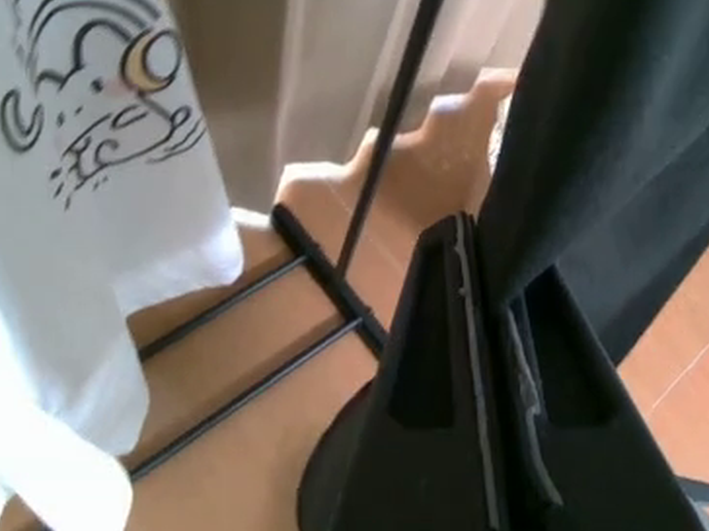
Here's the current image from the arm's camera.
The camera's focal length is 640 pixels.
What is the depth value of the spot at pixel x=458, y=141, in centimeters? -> 153.1 centimeters.
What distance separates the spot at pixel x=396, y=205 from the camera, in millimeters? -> 1410 millimeters.
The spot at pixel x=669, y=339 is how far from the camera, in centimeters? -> 138.2 centimeters.
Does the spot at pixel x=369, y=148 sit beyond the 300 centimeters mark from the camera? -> No.
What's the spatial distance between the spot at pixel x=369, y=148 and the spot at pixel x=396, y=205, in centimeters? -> 14.5 centimeters.
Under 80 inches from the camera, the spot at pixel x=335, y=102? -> Yes.
